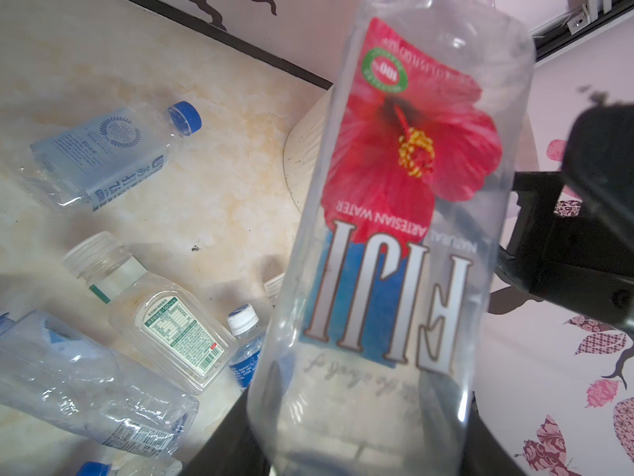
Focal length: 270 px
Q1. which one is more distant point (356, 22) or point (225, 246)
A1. Point (225, 246) is deeper.

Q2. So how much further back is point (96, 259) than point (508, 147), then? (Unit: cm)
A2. Point (96, 259) is farther by 18.6 cm.

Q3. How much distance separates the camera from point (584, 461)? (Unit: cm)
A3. The depth is 51.1 cm.

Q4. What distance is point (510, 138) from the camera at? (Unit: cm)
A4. Its depth is about 6.3 cm.

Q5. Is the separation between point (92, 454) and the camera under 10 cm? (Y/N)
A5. N

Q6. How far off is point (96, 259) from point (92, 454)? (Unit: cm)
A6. Looks like 16.0 cm.

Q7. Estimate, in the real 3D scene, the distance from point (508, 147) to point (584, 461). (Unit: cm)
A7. Roughly 81.9 cm.

